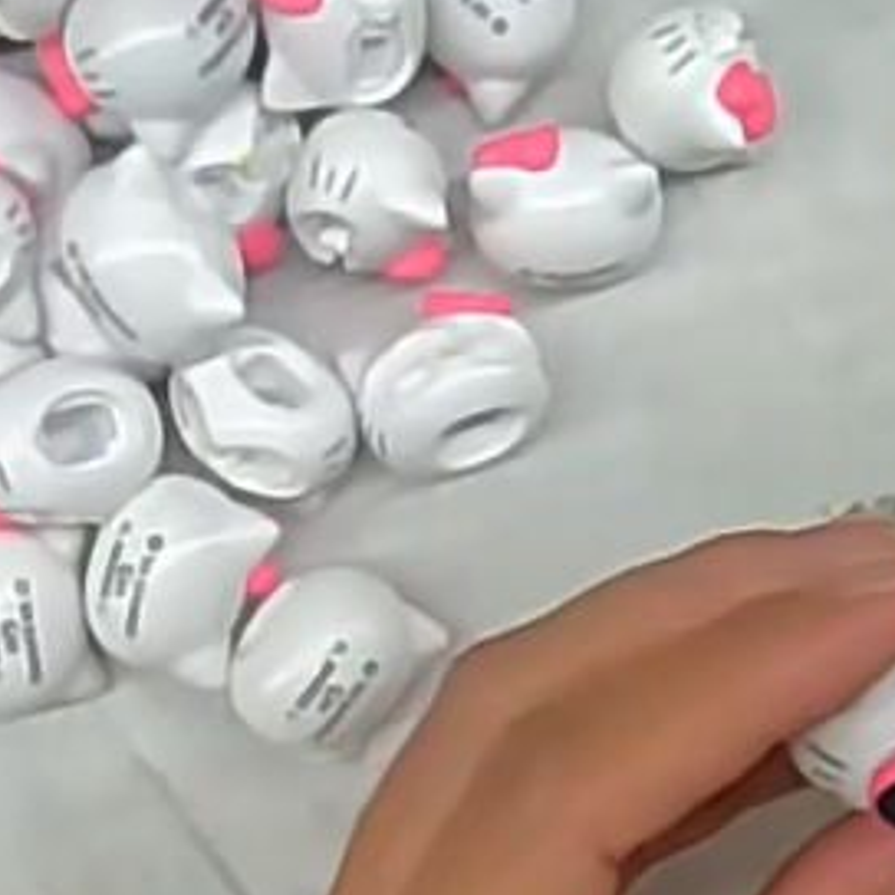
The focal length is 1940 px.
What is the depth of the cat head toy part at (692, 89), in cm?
26.0
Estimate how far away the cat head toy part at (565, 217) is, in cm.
26.1
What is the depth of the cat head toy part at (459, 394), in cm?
25.9
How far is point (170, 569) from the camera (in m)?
0.245
